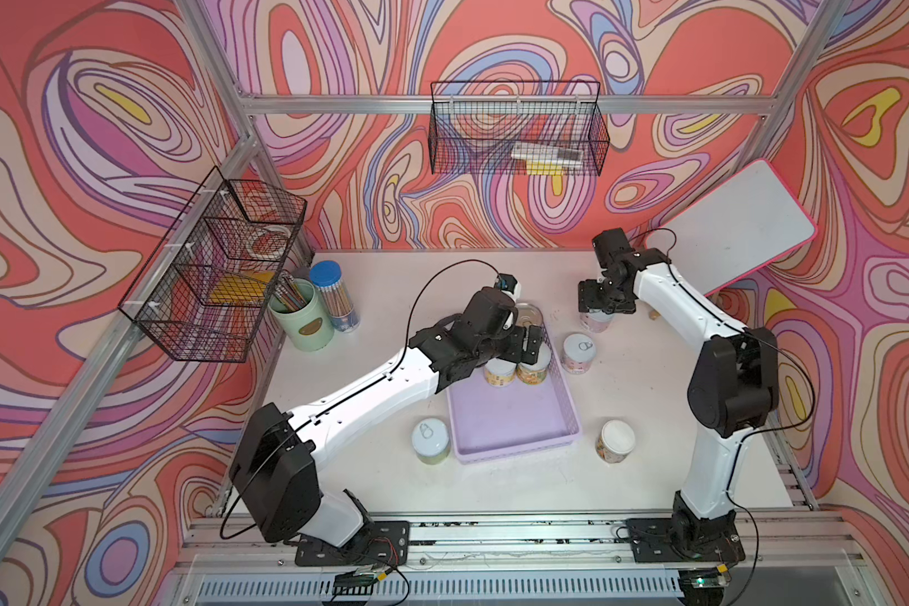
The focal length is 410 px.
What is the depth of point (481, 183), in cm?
109.8
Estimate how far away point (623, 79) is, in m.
0.898
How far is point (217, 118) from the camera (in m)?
0.856
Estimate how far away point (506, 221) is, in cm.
119.1
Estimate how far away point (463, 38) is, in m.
0.834
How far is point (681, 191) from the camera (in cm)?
111.3
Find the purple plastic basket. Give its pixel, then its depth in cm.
(487, 421), 90.3 cm
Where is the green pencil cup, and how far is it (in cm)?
(298, 310), 91.5 cm
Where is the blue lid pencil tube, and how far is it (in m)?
(326, 275), 0.907 m
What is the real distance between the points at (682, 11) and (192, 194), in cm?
98.5
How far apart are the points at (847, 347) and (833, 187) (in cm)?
30.5
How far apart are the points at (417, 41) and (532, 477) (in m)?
0.920
